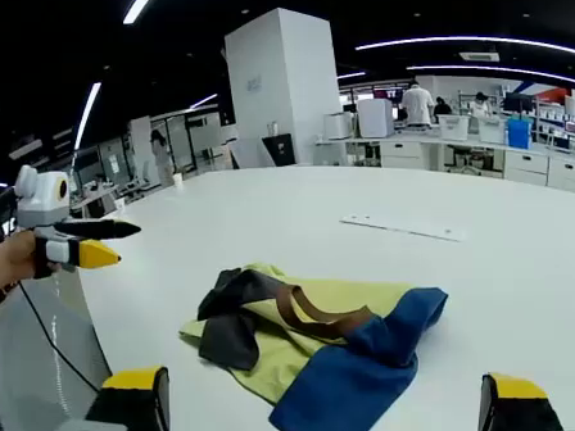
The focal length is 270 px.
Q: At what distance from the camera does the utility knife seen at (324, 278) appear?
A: utility knife not visible
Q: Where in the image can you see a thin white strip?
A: (403, 226)
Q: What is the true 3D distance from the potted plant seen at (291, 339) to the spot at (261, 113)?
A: potted plant not visible
